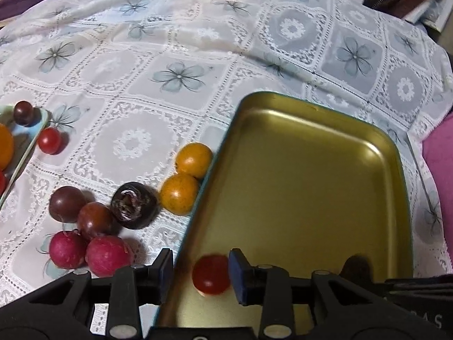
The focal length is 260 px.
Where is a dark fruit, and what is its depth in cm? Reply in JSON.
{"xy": [133, 203], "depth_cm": 23.3}
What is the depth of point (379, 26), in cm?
37.7
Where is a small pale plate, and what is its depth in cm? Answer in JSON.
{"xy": [24, 135], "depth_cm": 31.5}
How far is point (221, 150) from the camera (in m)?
0.251
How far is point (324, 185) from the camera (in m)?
0.271
